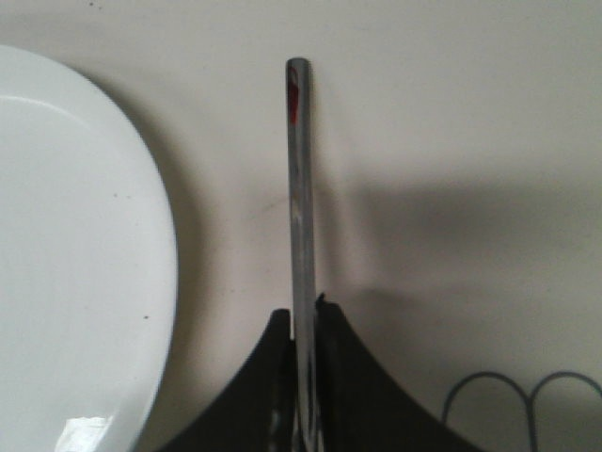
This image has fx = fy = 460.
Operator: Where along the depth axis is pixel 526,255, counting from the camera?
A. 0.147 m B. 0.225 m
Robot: A.
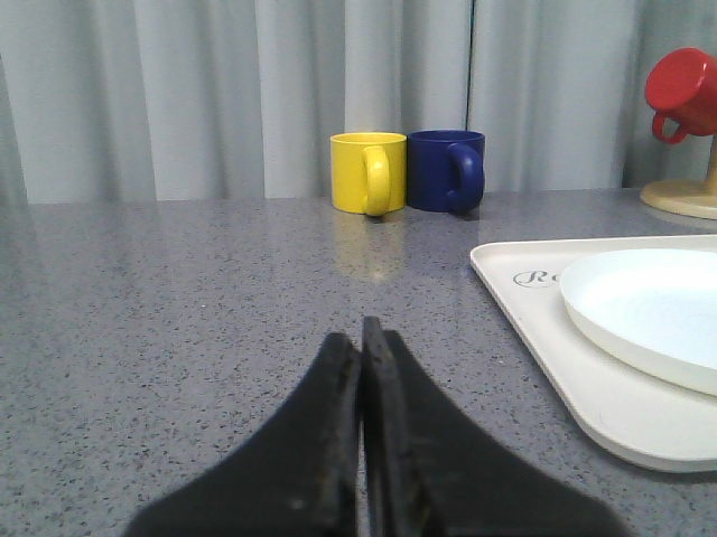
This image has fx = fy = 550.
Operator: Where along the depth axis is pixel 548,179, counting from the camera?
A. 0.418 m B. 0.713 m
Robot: B.
